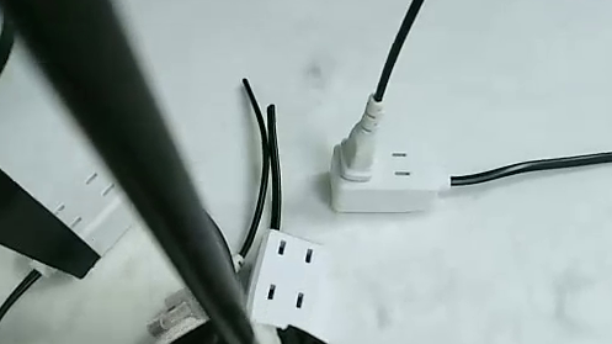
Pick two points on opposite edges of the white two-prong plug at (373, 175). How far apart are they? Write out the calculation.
True size ~ 4.3 cm
Endpoints: (335, 210), (401, 150)
Size in pixels = sqrt((401 - 335)**2 + (210 - 150)**2) = 89 px
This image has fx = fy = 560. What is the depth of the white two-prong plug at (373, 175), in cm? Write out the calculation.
Depth = focal length * true size / size in pixels = 560 * 4.3 / 89 = 27.1 cm
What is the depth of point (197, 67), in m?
0.340
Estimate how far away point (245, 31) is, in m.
0.356
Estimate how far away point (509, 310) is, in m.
0.241
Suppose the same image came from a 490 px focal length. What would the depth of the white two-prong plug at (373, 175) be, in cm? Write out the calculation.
Depth = focal length * true size / size in pixels = 490 * 4.3 / 89 = 23.7 cm
